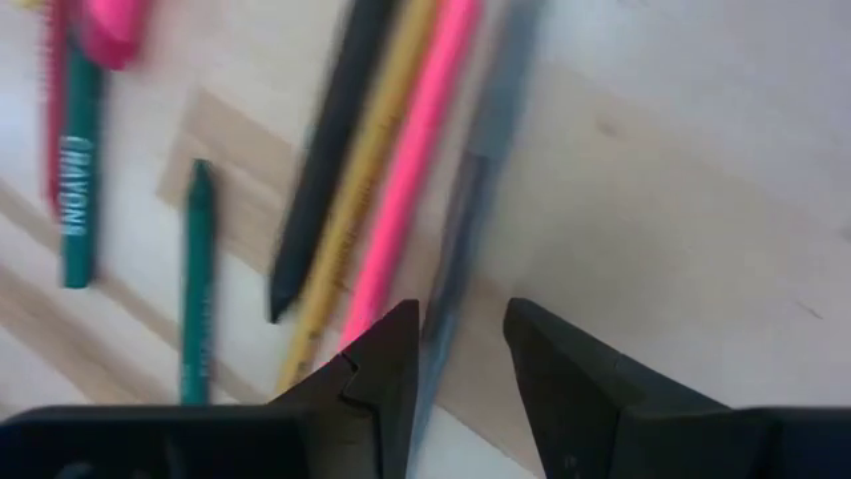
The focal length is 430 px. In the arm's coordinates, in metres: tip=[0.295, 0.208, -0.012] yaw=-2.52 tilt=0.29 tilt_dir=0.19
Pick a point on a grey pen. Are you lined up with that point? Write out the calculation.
Grey pen: pixel (486, 133)
Where the gripper would land: (471, 313)
Error right in the picture ≈ 0.003 m
Error up in the picture ≈ 0.045 m
Picture right, in the arm's axes = (cos(yaw), sin(yaw)) = (cos(-2.52), sin(-2.52)) = (-0.813, -0.582)
Picture up, in the arm's axes = (-sin(yaw), cos(yaw)) = (0.582, -0.813)
Move = error right · picture right + error up · picture up = 0.003 · (-0.813, -0.582) + 0.045 · (0.582, -0.813) = (0.024, -0.038) m
New position = tip + move = (0.295, 0.208) + (0.024, -0.038) = (0.319, 0.170) m
Length of the move = √(0.024² + (-0.038)²) = 0.045 m
Lined up (within 0.02 m)? 0.045 ≥ 0.02, so no
